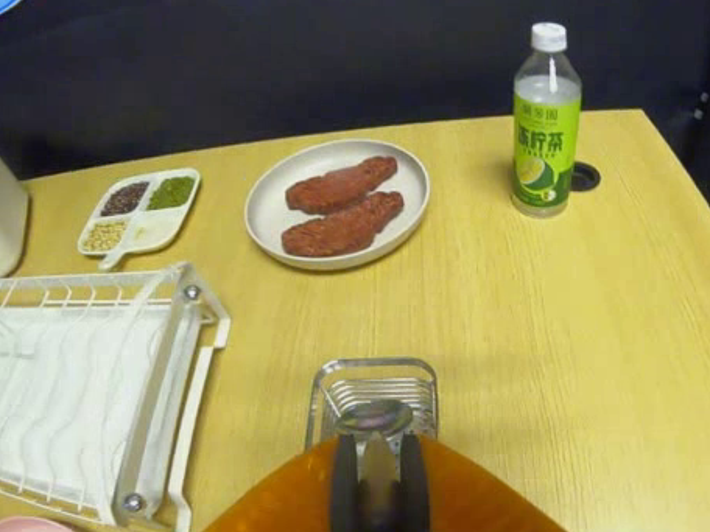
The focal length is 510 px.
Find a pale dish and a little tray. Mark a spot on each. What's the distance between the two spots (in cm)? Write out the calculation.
Pale dish: pixel (268, 212), depth: about 55.9 cm
Little tray: pixel (139, 213), depth: about 58.6 cm
Offset in the image plane: about 17.6 cm
Depth offset = 58.6 - 55.9 = 2.7 cm
Distance = sqrt(offset in the image plane^2 + depth offset^2) = sqrt(17.6^2 + 2.7^2) = 17.8 cm
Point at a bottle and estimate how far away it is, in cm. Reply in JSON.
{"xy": [545, 120], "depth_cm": 42.1}
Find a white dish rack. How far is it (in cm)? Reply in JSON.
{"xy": [42, 389], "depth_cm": 39.9}
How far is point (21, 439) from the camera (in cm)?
35.5
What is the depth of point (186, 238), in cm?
55.7
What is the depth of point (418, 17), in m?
0.64
